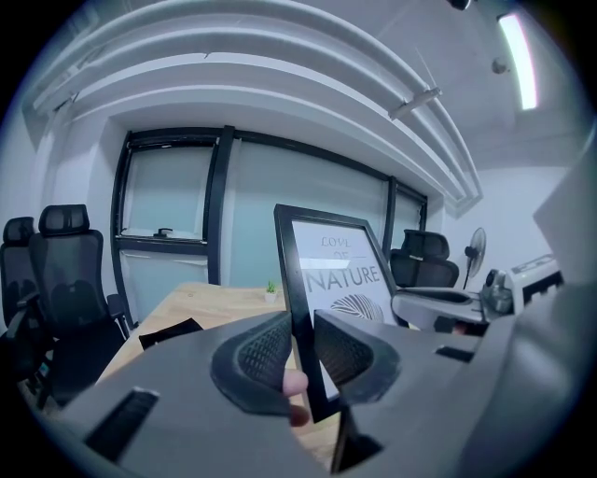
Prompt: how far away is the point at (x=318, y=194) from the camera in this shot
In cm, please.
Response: 115 centimeters

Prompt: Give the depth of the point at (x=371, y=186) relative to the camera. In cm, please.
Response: 132 centimeters

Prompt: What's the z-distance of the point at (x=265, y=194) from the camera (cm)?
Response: 102 centimeters

